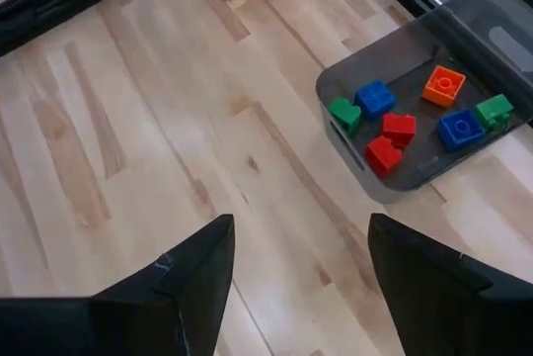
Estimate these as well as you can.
I'd like to know the width of the orange bar-shaped block @ <445, 82>. Measure in inches.
=> About 1.3 in
Quick one: depth of the blue block @ <461, 132>, in inches?
=> About 12.8 in
